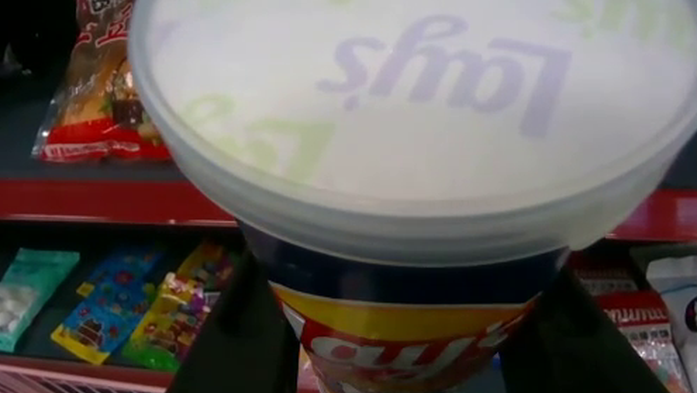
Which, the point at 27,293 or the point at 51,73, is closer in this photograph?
the point at 51,73

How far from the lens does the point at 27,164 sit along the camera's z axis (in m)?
0.466

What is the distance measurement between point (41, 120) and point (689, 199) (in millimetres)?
644

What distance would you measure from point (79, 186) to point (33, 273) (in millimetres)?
587

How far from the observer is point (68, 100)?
0.466m

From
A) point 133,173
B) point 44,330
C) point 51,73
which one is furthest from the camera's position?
point 44,330

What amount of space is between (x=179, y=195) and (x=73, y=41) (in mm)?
382

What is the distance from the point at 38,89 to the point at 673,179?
27.55 inches

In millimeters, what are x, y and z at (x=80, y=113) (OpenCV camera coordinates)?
(-263, -81, 455)

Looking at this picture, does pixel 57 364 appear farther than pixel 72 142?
Yes

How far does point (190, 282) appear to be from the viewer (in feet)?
2.717

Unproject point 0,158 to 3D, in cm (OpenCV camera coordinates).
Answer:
(-36.5, -3.9, 48.3)

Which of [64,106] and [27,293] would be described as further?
[27,293]

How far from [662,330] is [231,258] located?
0.710m

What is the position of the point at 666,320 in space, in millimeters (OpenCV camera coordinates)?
(467, 182, 643)

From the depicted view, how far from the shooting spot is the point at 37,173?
450 millimetres

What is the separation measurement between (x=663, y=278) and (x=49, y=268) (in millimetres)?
1093

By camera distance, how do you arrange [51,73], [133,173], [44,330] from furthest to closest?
1. [44,330]
2. [51,73]
3. [133,173]

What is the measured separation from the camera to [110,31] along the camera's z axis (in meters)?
0.462

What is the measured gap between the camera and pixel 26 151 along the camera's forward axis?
48.5 cm

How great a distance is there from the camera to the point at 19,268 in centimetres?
89.3

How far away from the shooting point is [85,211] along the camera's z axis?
0.436 metres

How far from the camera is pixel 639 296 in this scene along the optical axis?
67.9 centimetres
